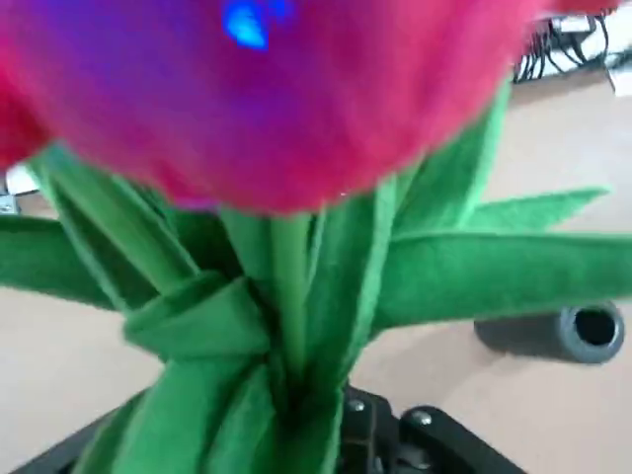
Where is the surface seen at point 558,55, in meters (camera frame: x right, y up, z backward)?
(0.481, 0.372, -0.760)

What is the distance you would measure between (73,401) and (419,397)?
1.696 feet

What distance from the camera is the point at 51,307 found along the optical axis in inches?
22.48

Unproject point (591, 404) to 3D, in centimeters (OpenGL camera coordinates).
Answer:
(45.6, -27.4, -63.4)

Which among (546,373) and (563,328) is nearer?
(563,328)

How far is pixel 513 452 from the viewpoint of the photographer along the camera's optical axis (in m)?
0.60

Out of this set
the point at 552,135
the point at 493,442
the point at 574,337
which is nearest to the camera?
the point at 574,337

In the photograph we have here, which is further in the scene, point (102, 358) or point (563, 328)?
point (102, 358)

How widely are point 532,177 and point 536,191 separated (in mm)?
28

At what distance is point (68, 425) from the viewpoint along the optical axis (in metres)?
0.54

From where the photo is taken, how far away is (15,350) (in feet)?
1.81

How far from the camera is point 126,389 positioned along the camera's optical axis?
0.56 metres

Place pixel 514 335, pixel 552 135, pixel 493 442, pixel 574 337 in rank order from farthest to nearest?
pixel 552 135 > pixel 493 442 > pixel 514 335 > pixel 574 337

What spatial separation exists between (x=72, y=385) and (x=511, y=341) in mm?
643

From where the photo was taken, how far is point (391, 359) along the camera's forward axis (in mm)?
612

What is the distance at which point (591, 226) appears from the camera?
70.5 centimetres

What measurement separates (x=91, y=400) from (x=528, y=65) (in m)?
0.97

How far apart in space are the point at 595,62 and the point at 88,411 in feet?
3.63

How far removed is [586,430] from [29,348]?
0.88 meters

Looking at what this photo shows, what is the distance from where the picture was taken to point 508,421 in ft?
2.01

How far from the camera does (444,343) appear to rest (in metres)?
0.63

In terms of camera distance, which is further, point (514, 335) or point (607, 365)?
point (607, 365)

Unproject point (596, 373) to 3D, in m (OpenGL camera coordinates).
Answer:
(0.475, -0.227, -0.647)
